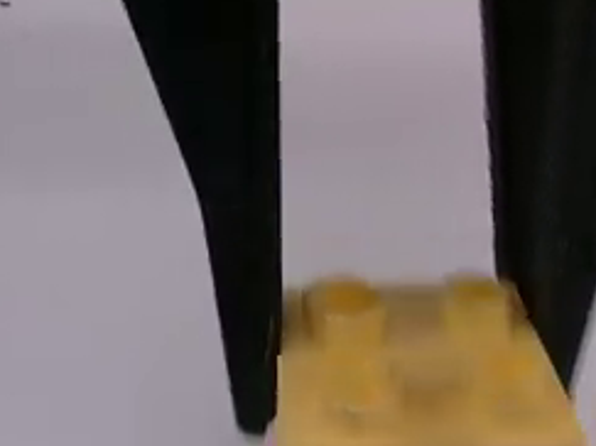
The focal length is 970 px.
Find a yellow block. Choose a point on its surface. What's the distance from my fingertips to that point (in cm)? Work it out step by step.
Where the fingertips would meet: at (331, 444), depth ≈ 9.5 cm
Yellow block: at (427, 434), depth ≈ 10.0 cm
Ahead = object depth − fingertip depth = 10.0 − 9.5 = 0.5 cm
Right of the fingertips ≈ 1.0 cm
Down from the fingertips ≈ 0.1 cm
Distance = √(ahead² + right² + down²) = √(0.5² + 1.0² + 0.1²) = 1.1 cm
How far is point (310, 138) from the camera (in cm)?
42.5
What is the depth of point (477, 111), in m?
0.439
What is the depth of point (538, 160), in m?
0.124
